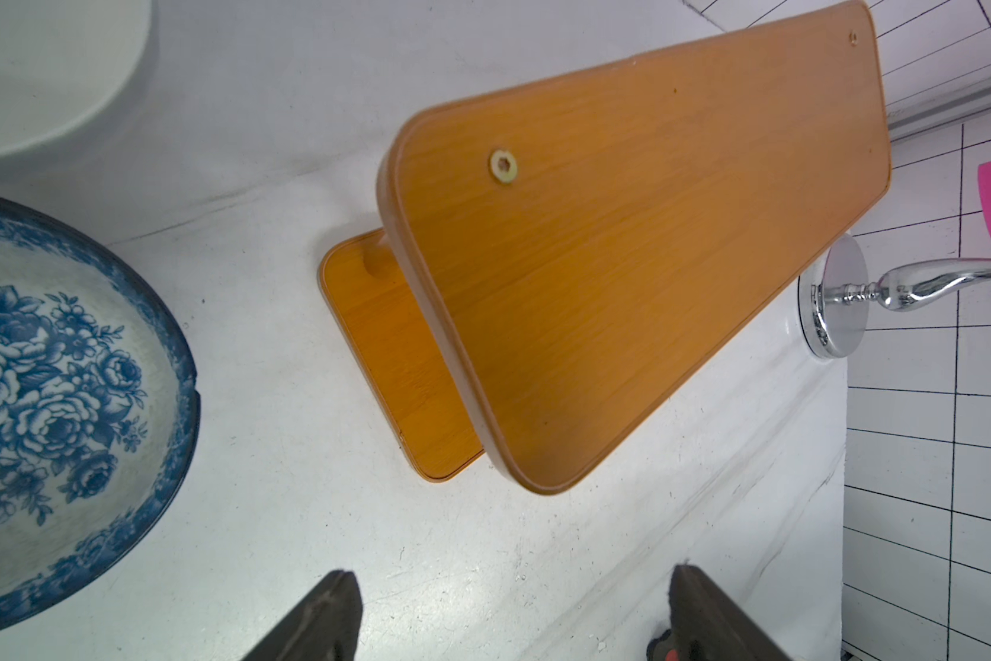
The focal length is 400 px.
the blue-patterned bowl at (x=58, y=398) offset left or right of the jaws: Left by 0.17 m
the blue-patterned bowl z-depth: 0.15 m
